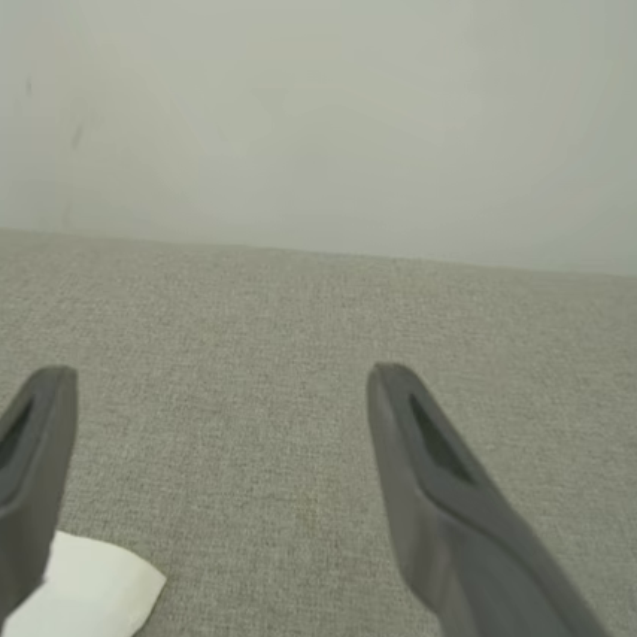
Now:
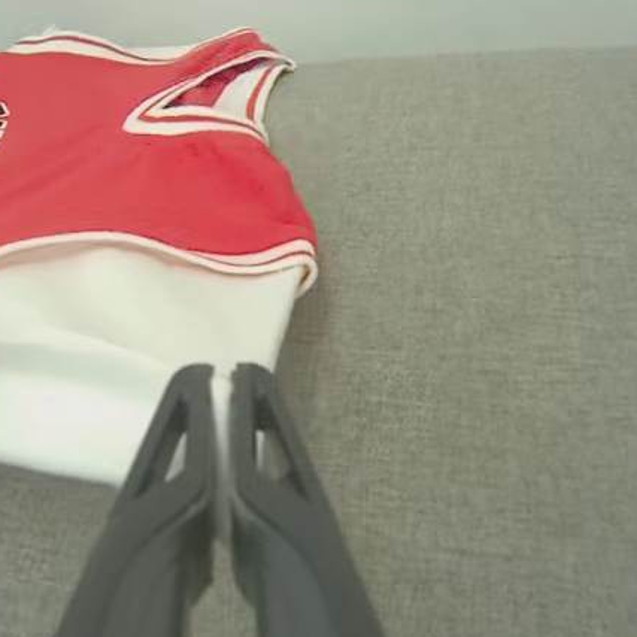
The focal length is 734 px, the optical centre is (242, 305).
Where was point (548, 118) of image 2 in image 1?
[461, 323]
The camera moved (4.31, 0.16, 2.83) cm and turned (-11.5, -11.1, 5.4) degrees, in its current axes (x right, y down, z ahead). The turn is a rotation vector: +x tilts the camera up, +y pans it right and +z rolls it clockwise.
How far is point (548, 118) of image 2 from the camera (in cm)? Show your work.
Match in image 1: (461, 323)
Lens distortion: small
Without the rotation = (461, 323) rotated by (11.5, 11.1, -5.4) degrees = (627, 139)
Parallax in x = 627 - 548 = 79 px
Pixels from centre = 627 - 242 = 385 px
Depth = (focal length · move right - pixels from centre · move ahead) / parallax = (734 · 4.31 - 385 · 2.83) / 79 = (3163.54 - 1089.55) / 79 = 2073.99 / 79 = 26.3 cm
